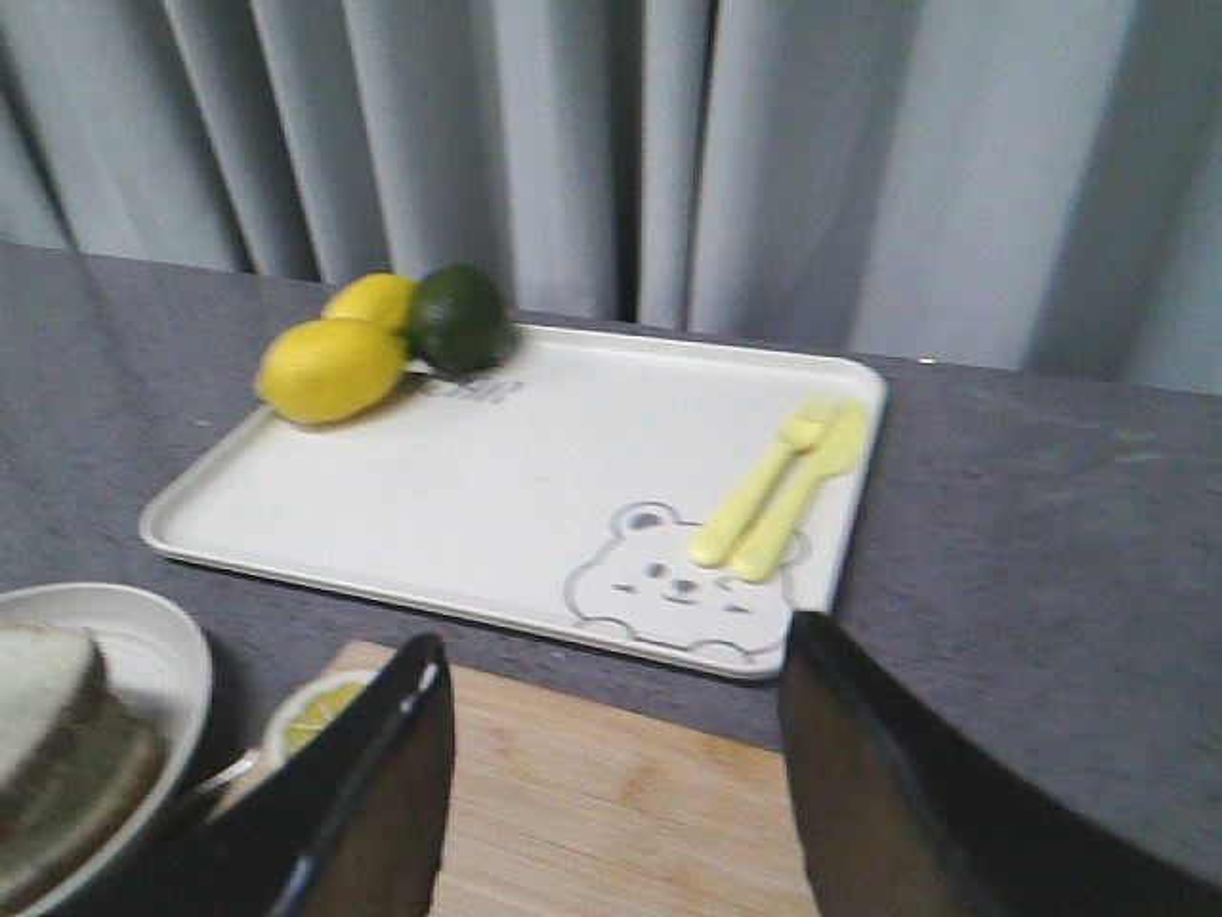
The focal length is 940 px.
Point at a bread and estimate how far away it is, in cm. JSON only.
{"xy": [79, 759], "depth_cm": 35.1}
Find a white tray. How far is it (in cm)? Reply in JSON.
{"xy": [531, 497], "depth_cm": 53.0}
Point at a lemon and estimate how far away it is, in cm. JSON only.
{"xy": [329, 367], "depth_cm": 57.3}
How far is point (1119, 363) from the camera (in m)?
0.612
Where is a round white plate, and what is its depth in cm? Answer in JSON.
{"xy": [159, 663], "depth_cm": 42.7}
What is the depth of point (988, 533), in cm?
48.7
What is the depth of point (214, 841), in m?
0.072
